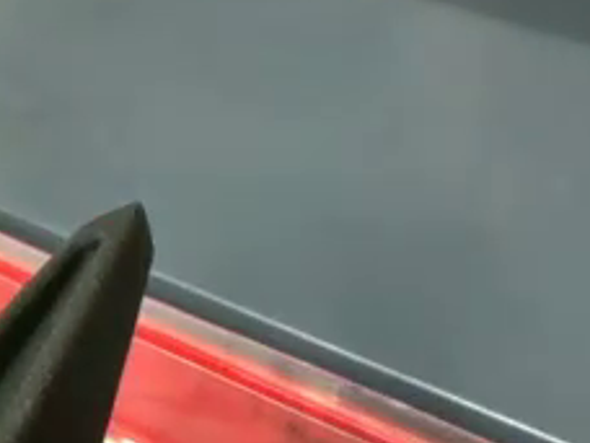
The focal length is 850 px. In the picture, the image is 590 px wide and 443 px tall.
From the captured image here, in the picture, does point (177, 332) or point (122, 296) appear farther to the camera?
point (177, 332)

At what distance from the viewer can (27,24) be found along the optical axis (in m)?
0.28

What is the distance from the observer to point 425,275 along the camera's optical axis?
19.4 cm

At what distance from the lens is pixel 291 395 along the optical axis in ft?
0.59

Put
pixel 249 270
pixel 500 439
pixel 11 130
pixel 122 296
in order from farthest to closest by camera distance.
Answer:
pixel 11 130, pixel 249 270, pixel 500 439, pixel 122 296

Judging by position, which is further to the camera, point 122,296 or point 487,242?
point 487,242

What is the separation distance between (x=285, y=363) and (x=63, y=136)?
0.10 meters

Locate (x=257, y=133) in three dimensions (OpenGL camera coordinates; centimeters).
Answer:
(-0.9, 2.3, -23.1)

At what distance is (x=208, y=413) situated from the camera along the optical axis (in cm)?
19.5

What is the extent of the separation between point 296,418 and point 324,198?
58 millimetres

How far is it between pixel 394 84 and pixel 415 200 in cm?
4.4

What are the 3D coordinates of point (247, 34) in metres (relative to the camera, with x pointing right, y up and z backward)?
(-0.013, 0.055, -0.259)

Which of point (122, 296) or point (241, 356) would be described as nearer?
point (122, 296)

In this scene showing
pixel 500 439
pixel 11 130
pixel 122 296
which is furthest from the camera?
pixel 11 130

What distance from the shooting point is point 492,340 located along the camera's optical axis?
0.592 ft

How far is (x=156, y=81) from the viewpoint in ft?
0.82

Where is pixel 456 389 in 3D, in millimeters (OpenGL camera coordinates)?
(34, -35, -172)

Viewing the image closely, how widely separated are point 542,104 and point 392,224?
5.8 cm

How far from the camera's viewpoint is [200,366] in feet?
0.62

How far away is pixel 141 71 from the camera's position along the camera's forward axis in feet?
0.83

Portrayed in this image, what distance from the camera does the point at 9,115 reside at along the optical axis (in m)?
0.25

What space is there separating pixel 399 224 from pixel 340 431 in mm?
54

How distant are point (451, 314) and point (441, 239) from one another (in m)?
0.02
